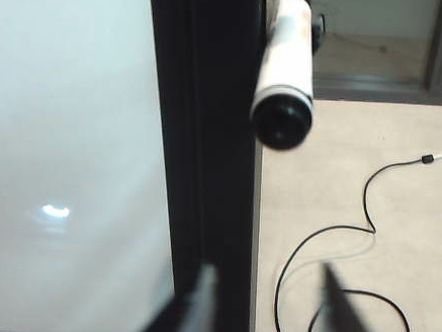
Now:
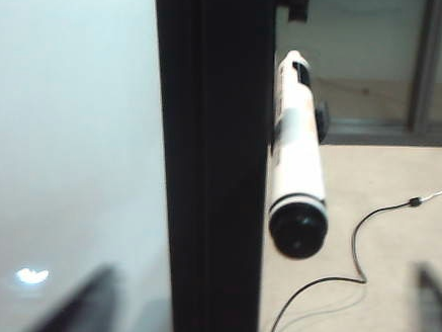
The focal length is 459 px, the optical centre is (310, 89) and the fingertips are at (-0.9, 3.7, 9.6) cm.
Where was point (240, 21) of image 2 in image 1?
out of view
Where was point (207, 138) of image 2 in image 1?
[197, 43]
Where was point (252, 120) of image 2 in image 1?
[243, 23]
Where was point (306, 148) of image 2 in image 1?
[298, 50]
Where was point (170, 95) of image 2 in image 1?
[161, 7]
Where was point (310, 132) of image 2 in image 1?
[303, 37]
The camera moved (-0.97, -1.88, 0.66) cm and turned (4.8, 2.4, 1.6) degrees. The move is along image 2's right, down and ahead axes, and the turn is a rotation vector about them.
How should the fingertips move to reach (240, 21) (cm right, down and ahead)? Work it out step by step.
In image 1: out of view, so can't triangulate
Depth ≈ 13.3 cm
Right of the camera = (x − centre x) × depth ÷ focal length = (240 − 310) × 13.3 ÷ 459 = -2.0 cm
Down from the camera = (y − centre y) × depth ÷ focal length = (21 − 89) × 13.3 ÷ 459 = -2.0 cm
From the fingertips = (right, down, depth) − fingertips = (-2.0, -2.0, 13.3) − (-0.9, 3.7, 9.6) = (-1.1, -5.7, 3.7) cm
Would closing now pinch that exact spot? no
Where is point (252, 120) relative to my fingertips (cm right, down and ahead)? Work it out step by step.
In image 1: (243, 23)
Lens distortion: small
Corrected for the turn = (243, 23) rotated by (-4.8, -2.4, -1.6) degrees = (223, 64)
Disparity in y = 64 − 120 = -56 px
Pixels from centre = 64 − 89 = -25 px
Depth = (focal length × move down − pixels from centre × move ahead) ÷ disparity = (459 × (-1.88) − (-25) × 0.66) ÷ (-56) = (-862.92 − (-16.5)) ÷ (-56) = -846.42 ÷ (-56) = 15.1 cm
Right of the camera = (x − centre x) × depth ÷ focal length = (252 − 310) × 15.1 ÷ 459 = -1.9 cm
Down from the camera = (y − centre y) × depth ÷ focal length = (120 − 89) × 15.1 ÷ 459 = 1.0 cm
From the fingertips = (right, down, depth) − fingertips = (-1.9, 1.0, 15.1) − (-0.9, 3.7, 9.6) = (-1.0, -2.7, 5.5) cm
Would closing now pinch that exact spot? no
